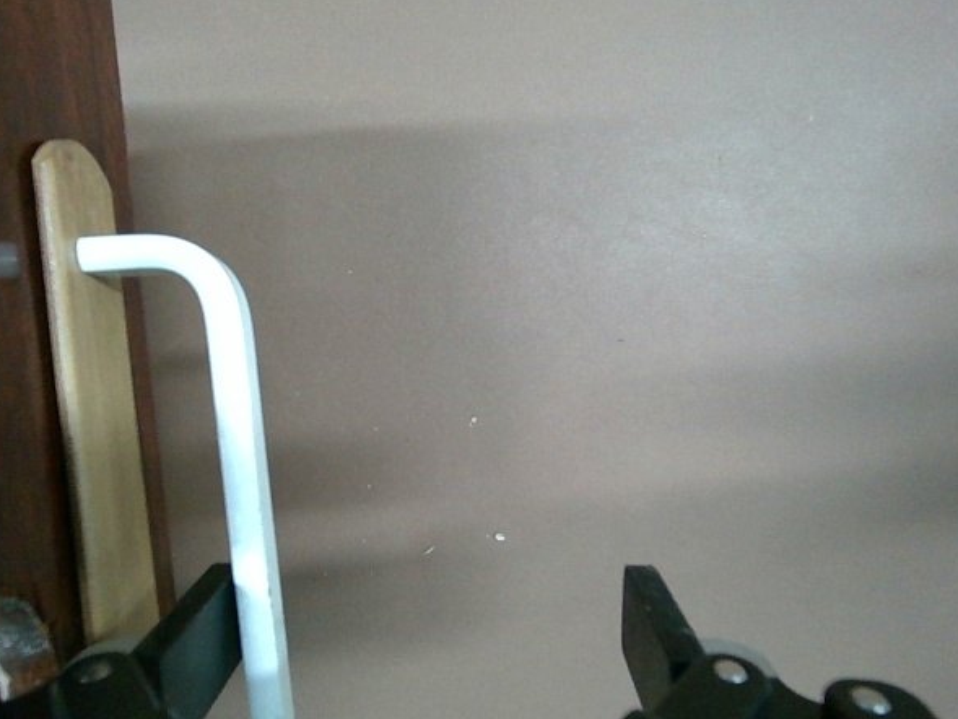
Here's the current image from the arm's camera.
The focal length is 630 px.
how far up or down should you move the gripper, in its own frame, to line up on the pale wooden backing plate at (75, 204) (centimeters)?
Up 9.9 centimetres.
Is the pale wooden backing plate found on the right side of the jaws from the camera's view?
No.
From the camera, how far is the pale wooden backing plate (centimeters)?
Approx. 14.1 centimetres.
